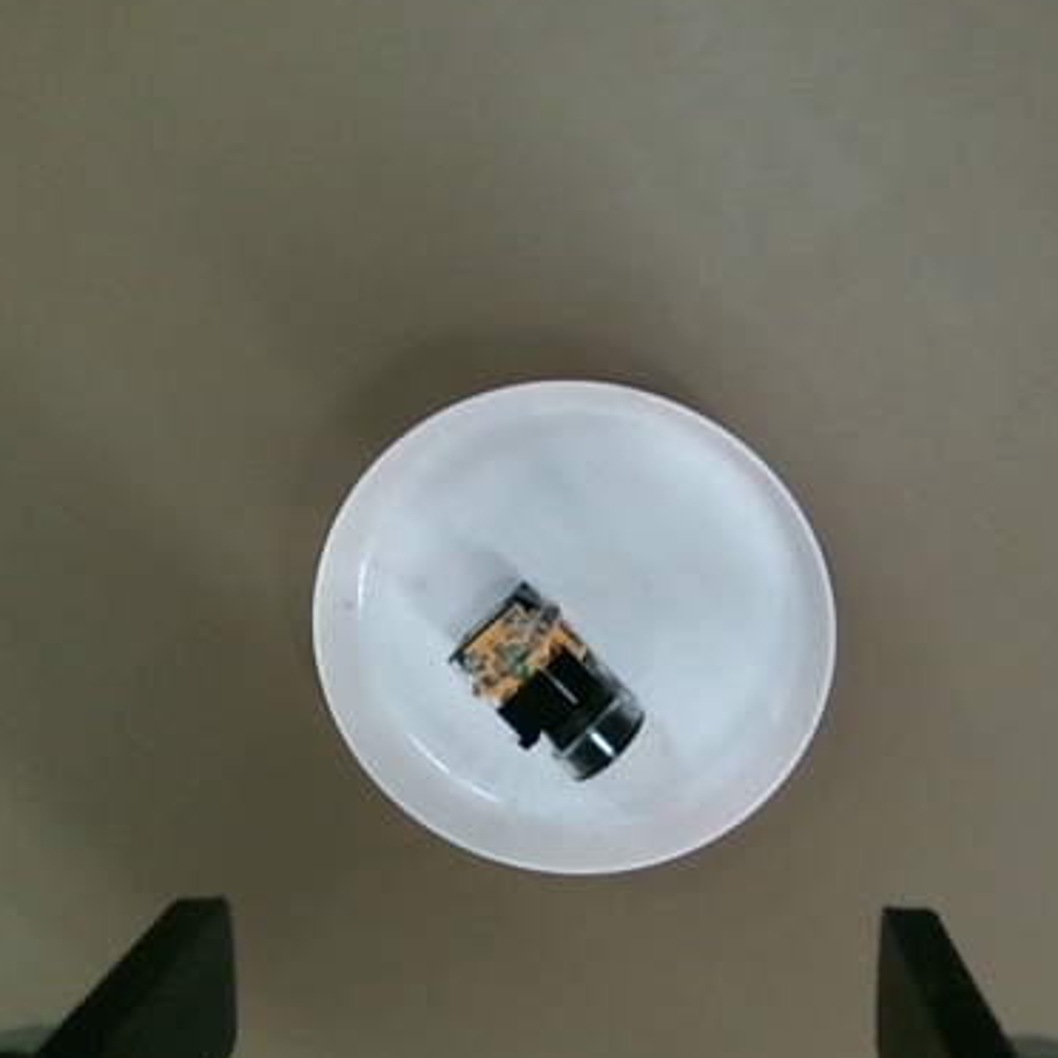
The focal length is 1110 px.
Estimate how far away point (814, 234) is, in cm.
36.7
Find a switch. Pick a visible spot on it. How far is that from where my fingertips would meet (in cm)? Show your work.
Where the fingertips would meet: at (566, 934), depth ≈ 16.4 cm
Switch: at (556, 675), depth ≈ 37.9 cm
Ahead = object depth − fingertip depth = 37.9 − 16.4 = 21.5 cm
Right of the fingertips ≈ -1.8 cm
Down from the fingertips ≈ -1.1 cm
Total distance = √(ahead² + right² + down²) = √(21.5² + (-1.8)² + (-1.1)²) = 21.6 cm
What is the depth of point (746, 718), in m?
0.402
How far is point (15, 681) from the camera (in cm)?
41.7
